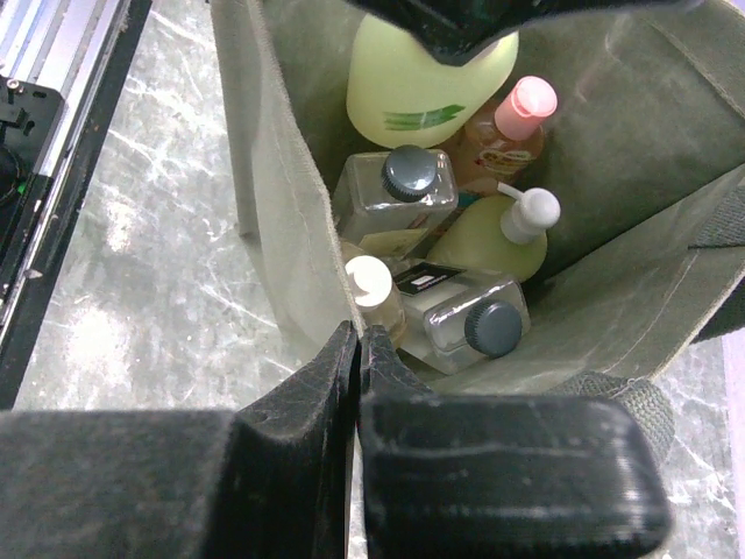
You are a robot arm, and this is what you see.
In image terms, is the yellow-green bottle seen at column 408, row 98 left of the end effector? (Y/N)

N

What's the spacing between the jaw tips and the dark cap seen at column 492, row 320? Measure in millimeters. Roughly is fine.

roughly 154 millimetres

how far forward must the claw go to be level with the yellow-green bottle seen at column 408, row 98
Measure in millimeters. Roughly is fine.

roughly 136 millimetres

